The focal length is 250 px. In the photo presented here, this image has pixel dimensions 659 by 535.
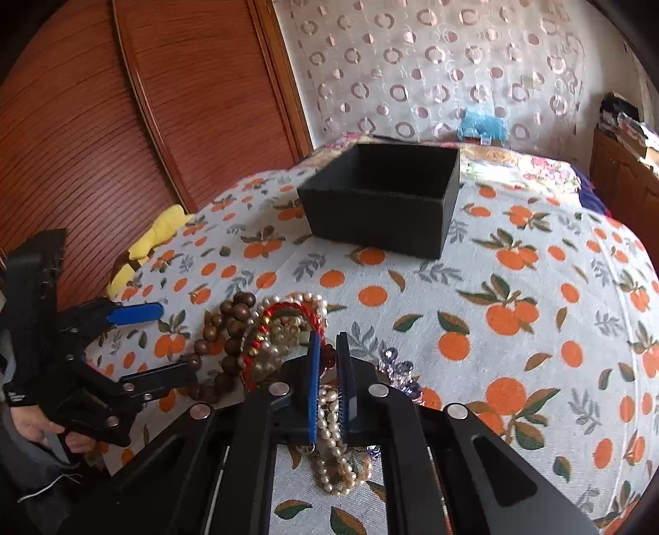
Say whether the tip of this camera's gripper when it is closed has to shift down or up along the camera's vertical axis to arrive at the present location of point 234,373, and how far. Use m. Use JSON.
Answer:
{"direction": "down", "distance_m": 0.031}

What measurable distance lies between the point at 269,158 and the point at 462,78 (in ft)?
4.946

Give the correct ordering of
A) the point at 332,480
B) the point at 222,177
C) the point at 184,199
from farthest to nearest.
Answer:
1. the point at 222,177
2. the point at 184,199
3. the point at 332,480

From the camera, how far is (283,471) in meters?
0.111

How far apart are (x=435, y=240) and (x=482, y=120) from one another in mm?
1905

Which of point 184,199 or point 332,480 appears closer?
point 332,480

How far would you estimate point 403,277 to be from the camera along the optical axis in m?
0.191

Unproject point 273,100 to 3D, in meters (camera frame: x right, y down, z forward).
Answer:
(-0.276, -0.897, 1.035)

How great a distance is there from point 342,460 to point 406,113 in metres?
2.130

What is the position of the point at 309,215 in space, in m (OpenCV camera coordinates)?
(-0.018, -0.058, 0.232)

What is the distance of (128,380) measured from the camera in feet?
0.349

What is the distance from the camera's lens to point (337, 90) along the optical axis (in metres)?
1.696

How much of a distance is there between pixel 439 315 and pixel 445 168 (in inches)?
6.65

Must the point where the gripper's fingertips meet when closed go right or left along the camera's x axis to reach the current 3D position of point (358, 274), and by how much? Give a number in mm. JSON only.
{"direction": "right", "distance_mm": 23}

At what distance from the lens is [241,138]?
958mm

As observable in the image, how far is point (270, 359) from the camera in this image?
15.2cm

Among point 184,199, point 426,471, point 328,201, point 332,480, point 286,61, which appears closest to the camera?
point 426,471

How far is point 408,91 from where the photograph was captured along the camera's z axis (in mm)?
1471

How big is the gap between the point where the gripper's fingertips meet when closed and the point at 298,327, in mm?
44

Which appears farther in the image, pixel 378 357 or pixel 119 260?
pixel 119 260

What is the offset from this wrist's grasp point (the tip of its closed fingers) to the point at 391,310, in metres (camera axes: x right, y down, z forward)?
(0.043, -0.013, 0.044)

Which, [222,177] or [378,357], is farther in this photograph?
[222,177]

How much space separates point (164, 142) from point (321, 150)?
84.2 centimetres

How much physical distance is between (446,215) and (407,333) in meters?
0.094

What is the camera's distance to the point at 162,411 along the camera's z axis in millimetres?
148

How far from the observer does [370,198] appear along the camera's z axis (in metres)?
0.184

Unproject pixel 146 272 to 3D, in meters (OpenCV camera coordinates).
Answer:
(-0.266, -0.008, 0.304)
